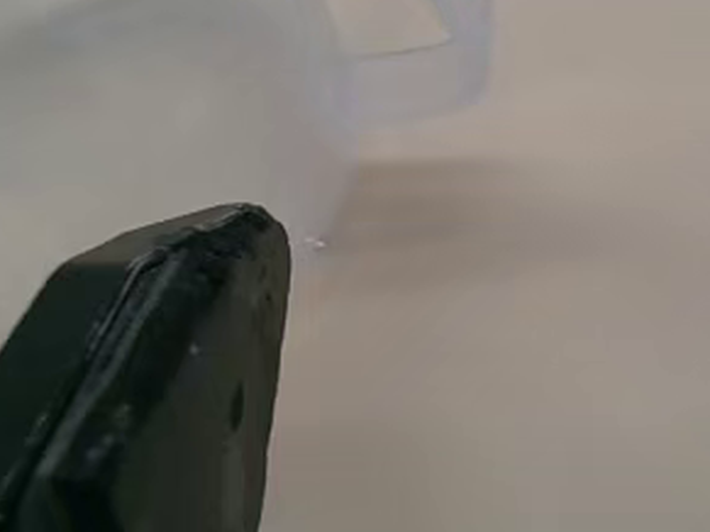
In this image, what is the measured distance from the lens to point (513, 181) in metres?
0.160

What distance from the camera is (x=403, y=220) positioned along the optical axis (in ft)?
0.527

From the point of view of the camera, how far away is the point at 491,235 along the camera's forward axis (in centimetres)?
15.6

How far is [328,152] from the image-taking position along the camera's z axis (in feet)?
0.557

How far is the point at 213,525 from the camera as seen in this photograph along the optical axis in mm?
75

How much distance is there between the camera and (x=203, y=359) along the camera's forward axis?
0.241 ft

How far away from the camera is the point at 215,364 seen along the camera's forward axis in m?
0.076
